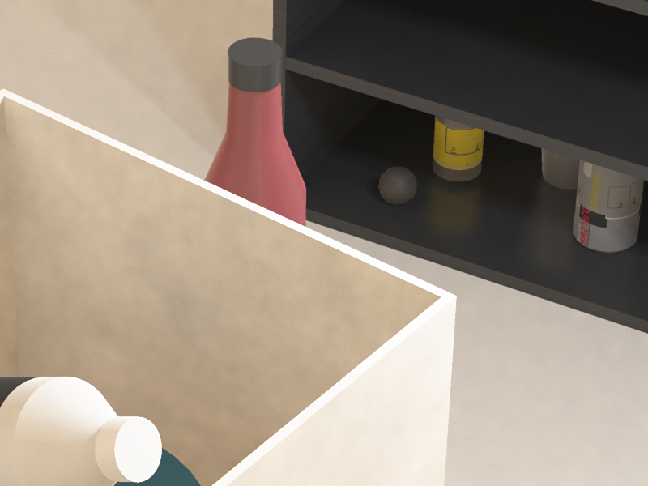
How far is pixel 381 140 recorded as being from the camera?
2.880m

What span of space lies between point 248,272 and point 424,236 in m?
1.359

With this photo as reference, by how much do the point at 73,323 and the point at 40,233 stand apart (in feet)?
0.187

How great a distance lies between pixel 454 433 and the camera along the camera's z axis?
2.505m

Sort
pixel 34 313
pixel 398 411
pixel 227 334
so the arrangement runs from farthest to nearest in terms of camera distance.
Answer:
pixel 34 313, pixel 227 334, pixel 398 411

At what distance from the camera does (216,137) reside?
2.905 m

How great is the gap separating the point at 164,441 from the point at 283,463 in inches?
11.22

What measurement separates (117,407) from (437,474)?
9.07 inches

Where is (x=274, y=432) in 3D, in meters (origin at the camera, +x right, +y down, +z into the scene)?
(-0.027, 0.102, 1.434)

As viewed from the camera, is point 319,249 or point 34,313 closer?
point 319,249

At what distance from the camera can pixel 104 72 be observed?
300.7 cm

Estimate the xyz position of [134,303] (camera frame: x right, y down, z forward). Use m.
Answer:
(-0.104, 0.033, 1.456)

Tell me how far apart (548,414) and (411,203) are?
347 millimetres

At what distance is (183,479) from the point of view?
1391 mm

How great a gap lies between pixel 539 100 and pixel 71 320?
3.914 feet

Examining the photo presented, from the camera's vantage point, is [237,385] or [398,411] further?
[237,385]

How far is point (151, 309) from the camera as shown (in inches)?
57.06

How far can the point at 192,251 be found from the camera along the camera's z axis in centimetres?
140.5

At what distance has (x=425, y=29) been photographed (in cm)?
272.8

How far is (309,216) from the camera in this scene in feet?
9.108

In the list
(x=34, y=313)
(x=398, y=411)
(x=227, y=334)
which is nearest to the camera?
(x=398, y=411)

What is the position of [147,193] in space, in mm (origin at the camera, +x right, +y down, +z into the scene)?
(-93, -26, 1405)

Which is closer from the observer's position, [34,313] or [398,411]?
[398,411]
